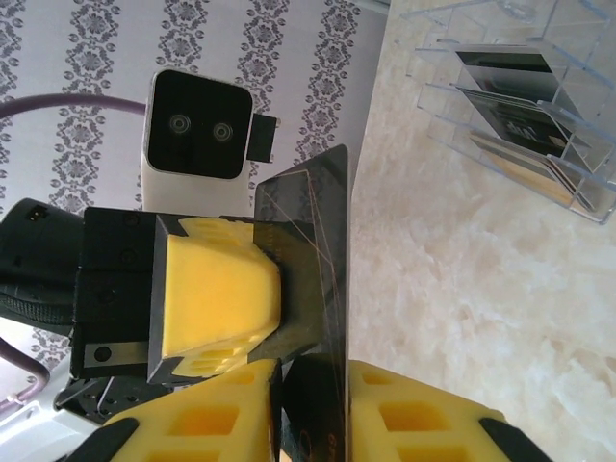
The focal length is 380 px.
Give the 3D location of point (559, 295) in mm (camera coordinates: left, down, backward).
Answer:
(-168, 41, -250)

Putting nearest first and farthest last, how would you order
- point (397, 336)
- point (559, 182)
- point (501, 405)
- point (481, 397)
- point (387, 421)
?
point (387, 421), point (559, 182), point (501, 405), point (481, 397), point (397, 336)

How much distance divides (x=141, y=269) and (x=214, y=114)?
0.07 meters

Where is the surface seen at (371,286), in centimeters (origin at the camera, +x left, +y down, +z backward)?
(-8.9, 7.3, -53.9)

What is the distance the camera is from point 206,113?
16.4 centimetres

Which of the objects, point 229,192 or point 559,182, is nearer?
point 229,192

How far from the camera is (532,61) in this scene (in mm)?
190

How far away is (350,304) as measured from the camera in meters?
0.60

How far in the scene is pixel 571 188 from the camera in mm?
219

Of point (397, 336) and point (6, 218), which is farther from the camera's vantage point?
point (397, 336)

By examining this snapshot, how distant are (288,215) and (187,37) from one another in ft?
2.21

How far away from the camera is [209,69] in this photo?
661mm

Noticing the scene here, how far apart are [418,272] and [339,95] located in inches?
16.95

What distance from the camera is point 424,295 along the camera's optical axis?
15.90 inches

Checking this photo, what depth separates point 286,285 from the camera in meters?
0.10

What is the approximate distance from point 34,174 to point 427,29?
2.125ft

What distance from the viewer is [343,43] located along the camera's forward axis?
0.70 meters
